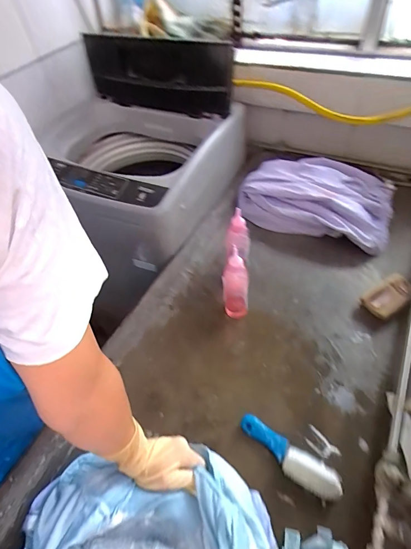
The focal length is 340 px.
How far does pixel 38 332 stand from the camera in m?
0.25

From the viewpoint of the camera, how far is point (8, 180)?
0.625 ft

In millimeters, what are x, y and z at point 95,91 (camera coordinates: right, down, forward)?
(-337, -561, 1028)

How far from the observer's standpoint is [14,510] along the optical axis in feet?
1.66

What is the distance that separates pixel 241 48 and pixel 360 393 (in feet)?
3.08

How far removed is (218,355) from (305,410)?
184mm

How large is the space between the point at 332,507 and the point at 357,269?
50.1 centimetres

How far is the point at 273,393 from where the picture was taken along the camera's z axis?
1.996ft

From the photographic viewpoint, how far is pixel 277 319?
704mm

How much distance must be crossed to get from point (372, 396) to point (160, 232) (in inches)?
21.36

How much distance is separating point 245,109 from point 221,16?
0.850 ft

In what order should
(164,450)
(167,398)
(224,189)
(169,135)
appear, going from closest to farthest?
(164,450) < (167,398) < (224,189) < (169,135)

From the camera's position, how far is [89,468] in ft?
1.67

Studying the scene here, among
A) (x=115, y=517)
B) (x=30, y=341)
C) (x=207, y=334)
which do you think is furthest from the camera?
(x=207, y=334)

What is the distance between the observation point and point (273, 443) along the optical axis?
1.778 ft

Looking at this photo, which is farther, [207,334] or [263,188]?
[263,188]

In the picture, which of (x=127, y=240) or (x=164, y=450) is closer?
(x=164, y=450)

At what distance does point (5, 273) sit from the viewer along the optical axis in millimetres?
222

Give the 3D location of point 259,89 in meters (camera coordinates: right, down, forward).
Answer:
(0.146, -0.496, 0.900)

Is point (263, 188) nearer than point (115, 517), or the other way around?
point (115, 517)

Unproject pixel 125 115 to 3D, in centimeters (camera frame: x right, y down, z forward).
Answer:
(-25.0, -49.5, 104.7)

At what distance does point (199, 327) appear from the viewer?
0.71m

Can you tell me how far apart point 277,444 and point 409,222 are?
0.69 metres
